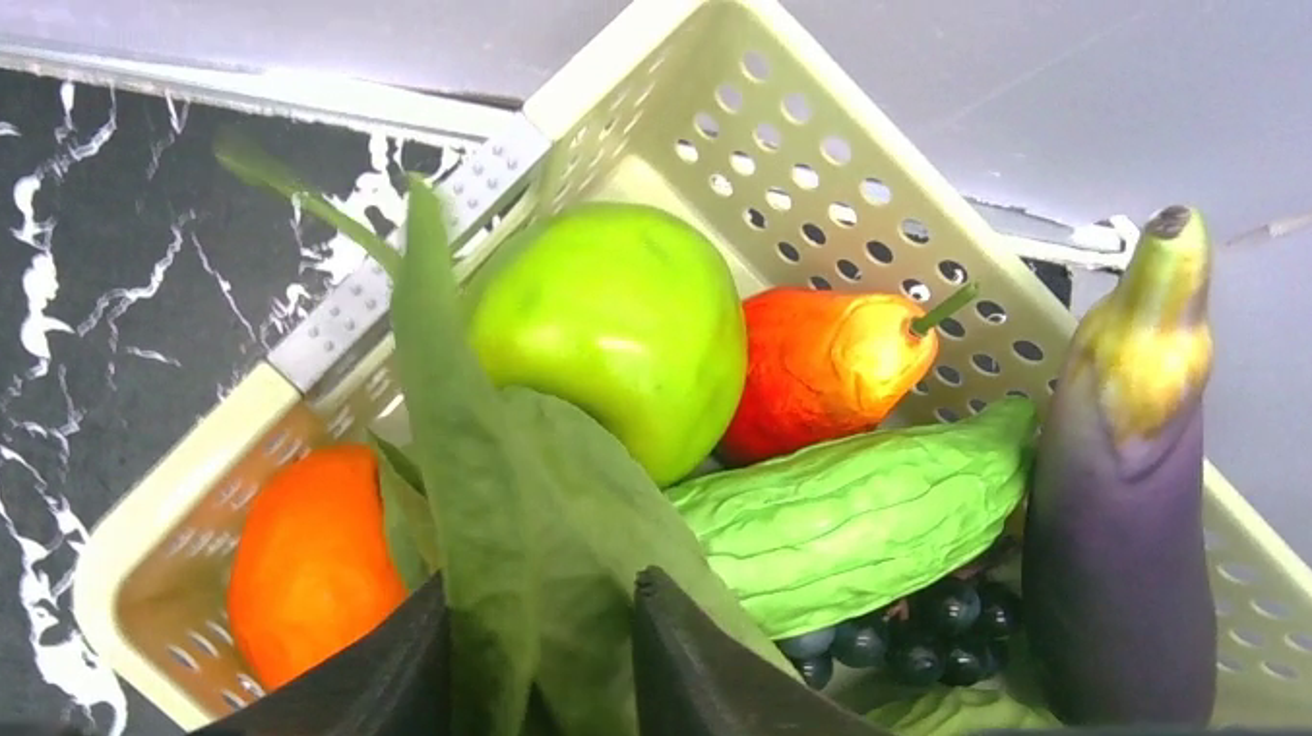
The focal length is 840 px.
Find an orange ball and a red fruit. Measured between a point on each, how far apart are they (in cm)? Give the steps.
Orange ball: pixel (311, 562), depth ≈ 18.2 cm
Red fruit: pixel (830, 357), depth ≈ 21.1 cm
Difference across the image ≈ 13.1 cm
Depth difference = 21.1 - 18.2 = 2.9 cm
Straight-line distance = √(difference across the image² + depth difference²) = √(13.1² + 2.9²) = 13.4 cm
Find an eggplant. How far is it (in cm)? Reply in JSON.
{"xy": [1121, 525], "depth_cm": 19.1}
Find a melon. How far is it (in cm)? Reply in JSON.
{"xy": [615, 330], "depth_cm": 19.2}
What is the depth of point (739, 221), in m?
0.252
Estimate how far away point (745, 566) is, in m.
0.199
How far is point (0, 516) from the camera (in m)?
0.240
